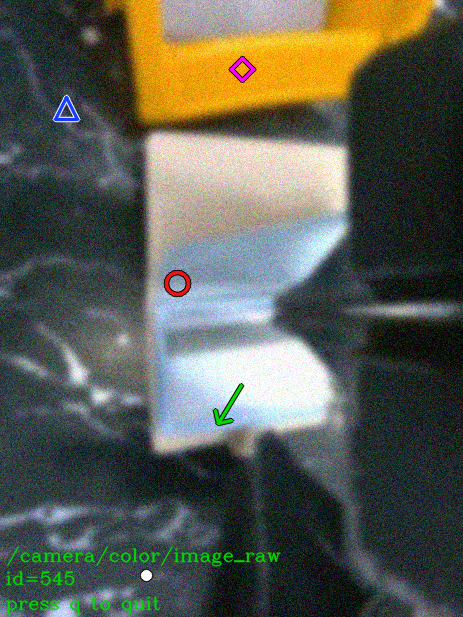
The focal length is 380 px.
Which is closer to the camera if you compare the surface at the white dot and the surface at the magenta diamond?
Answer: The surface at the magenta diamond.
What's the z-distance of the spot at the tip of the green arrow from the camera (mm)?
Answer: 197 millimeters.
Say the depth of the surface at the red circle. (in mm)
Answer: 178 millimeters.
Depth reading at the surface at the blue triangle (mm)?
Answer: 163 millimeters.
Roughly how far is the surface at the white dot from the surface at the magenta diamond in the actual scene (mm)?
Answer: 262 millimeters.
